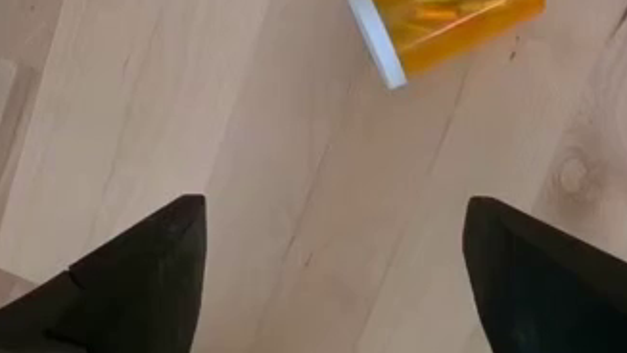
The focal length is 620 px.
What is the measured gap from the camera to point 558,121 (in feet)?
0.91

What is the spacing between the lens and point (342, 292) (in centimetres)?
30.3

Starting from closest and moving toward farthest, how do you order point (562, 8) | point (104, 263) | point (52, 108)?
point (104, 263) → point (562, 8) → point (52, 108)

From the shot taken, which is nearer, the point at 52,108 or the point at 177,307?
the point at 177,307

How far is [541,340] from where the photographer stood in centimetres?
8.5

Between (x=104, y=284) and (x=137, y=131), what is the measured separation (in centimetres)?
23.1

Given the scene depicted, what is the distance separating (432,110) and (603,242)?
0.317 ft

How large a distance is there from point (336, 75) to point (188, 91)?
0.228 ft

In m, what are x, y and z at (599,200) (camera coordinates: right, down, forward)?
(0.126, 0.010, 0.284)

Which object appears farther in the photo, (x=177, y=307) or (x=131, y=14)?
(x=131, y=14)

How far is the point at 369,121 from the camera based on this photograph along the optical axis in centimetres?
28.4

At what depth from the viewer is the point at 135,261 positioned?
7.9 centimetres

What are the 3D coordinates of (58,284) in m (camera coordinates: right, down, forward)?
(-0.030, 0.013, 0.072)

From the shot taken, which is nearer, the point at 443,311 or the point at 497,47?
the point at 497,47

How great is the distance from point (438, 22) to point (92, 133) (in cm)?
17.0

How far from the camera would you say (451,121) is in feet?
0.92

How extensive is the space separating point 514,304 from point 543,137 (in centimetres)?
20.5

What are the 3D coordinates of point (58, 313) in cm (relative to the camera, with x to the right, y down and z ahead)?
(-2.7, 1.5, 6.5)

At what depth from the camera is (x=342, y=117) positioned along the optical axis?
28.5cm

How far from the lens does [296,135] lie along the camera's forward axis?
28.8 centimetres

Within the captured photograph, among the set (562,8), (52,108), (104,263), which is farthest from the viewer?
(52,108)

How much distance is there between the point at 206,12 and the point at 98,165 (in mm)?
92

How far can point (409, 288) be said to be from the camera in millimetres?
299
